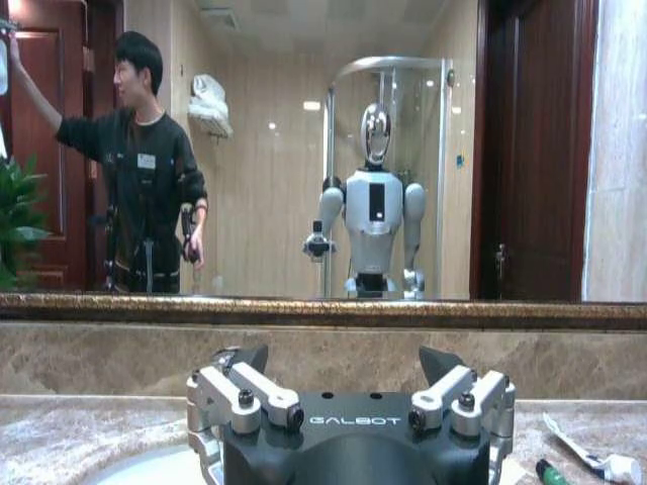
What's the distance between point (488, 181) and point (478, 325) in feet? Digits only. 4.7
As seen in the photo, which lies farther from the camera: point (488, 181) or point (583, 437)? point (488, 181)
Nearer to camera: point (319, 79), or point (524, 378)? point (524, 378)
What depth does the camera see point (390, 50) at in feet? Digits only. 9.9
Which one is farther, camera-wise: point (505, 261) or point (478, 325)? point (505, 261)
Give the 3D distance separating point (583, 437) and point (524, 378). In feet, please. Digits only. 0.4
